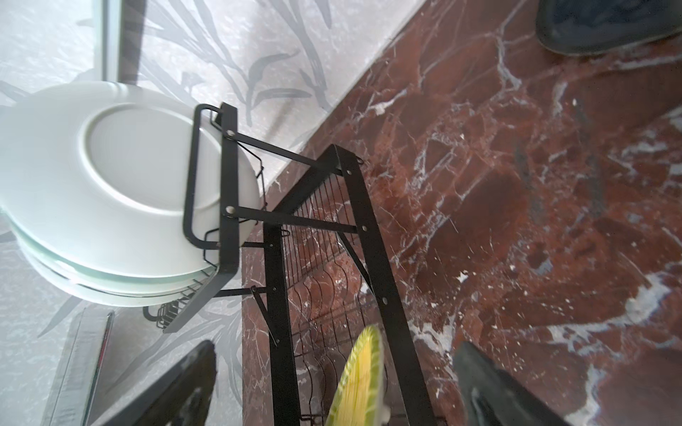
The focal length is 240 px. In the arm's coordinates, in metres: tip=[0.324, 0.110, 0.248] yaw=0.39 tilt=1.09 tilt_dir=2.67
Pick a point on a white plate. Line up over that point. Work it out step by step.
White plate: at (96, 141)
Spot straight below the gripper: (521, 313)
Error right in the image ≈ -0.165 m
Error up in the image ≈ 0.124 m
Image right, in the arm's axes = (cos(yaw), sin(yaw)) = (cos(0.39), sin(0.39)) = (0.925, 0.380)
Image up, in the arm's axes = (-sin(yaw), cos(yaw)) = (-0.380, 0.925)
Move = error right × image right + error up × image up = -0.165 × (0.925, 0.380) + 0.124 × (-0.380, 0.925) = (-0.200, 0.052) m
Target = tip + move = (0.324, 0.110) + (-0.200, 0.052) = (0.124, 0.162) m
Distance to move = √((-0.200)² + 0.052²) = 0.207 m
Lined up before the move (within 0.02 m)? 0.207 ≥ 0.02, so no
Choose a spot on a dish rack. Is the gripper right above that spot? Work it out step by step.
Dish rack: at (330, 290)
Spot straight below the gripper: (521, 313)
Error right in the image ≈ -0.298 m
Error up in the image ≈ 0.016 m
Image right, in the arm's axes = (cos(yaw), sin(yaw)) = (cos(0.39), sin(0.39)) = (0.925, 0.380)
Image up, in the arm's axes = (-sin(yaw), cos(yaw)) = (-0.380, 0.925)
Move = error right × image right + error up × image up = -0.298 × (0.925, 0.380) + 0.016 × (-0.380, 0.925) = (-0.282, -0.098) m
Target = tip + move = (0.324, 0.110) + (-0.282, -0.098) = (0.042, 0.012) m
Distance to move = √((-0.282)² + (-0.098)²) = 0.299 m
Lined up (within 0.02 m)? 0.299 ≥ 0.02, so no
